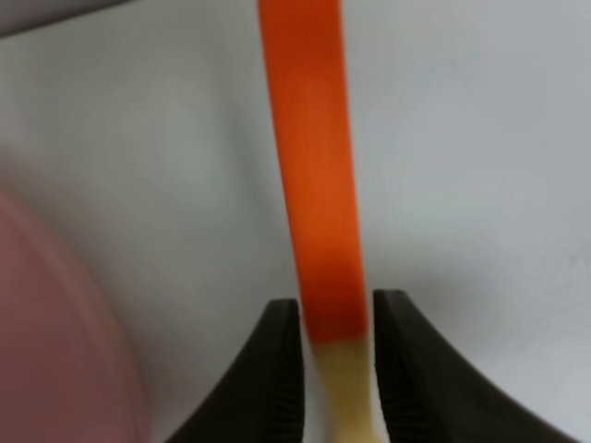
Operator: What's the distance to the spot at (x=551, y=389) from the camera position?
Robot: 16 centimetres.
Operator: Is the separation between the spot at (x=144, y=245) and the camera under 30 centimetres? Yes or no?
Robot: Yes.
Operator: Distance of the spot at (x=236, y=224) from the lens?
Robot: 16 centimetres.
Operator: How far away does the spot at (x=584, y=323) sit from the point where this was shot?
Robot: 16 centimetres.
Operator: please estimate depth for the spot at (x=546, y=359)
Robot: 16 centimetres.
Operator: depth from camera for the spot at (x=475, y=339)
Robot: 16 centimetres.
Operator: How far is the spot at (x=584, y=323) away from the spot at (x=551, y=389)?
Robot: 2 centimetres.
